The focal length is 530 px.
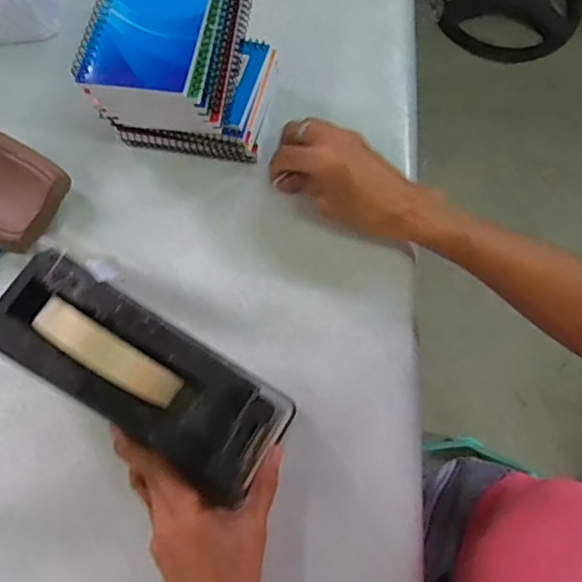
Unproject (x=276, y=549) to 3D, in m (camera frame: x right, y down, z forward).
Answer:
(-0.011, 0.183, 0.383)

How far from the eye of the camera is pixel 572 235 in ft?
4.71

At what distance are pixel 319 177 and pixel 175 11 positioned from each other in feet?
0.53

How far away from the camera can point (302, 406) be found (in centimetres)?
40.4

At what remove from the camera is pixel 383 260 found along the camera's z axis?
0.43 meters

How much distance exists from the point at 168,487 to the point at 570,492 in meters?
0.34

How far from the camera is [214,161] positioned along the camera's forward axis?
471mm

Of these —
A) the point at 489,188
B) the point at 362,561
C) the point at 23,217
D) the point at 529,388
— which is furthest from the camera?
the point at 489,188

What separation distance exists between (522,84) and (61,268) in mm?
1372

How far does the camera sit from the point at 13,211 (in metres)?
0.43

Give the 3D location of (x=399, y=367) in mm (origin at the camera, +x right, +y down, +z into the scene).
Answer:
(84, 58, 411)

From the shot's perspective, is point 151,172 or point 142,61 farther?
point 151,172

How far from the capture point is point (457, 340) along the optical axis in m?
1.24

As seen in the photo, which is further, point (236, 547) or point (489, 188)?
point (489, 188)

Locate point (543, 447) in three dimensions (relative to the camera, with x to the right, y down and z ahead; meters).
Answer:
(0.582, 0.358, 1.233)

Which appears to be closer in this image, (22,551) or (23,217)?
(22,551)

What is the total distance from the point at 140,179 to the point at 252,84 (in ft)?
0.43

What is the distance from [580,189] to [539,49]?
0.53 m

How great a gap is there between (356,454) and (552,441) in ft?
3.35

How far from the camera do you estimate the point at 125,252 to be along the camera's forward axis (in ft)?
1.45

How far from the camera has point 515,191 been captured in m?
1.46

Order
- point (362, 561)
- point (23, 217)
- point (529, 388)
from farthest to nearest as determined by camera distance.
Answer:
point (529, 388), point (23, 217), point (362, 561)

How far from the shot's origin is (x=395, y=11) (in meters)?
0.51
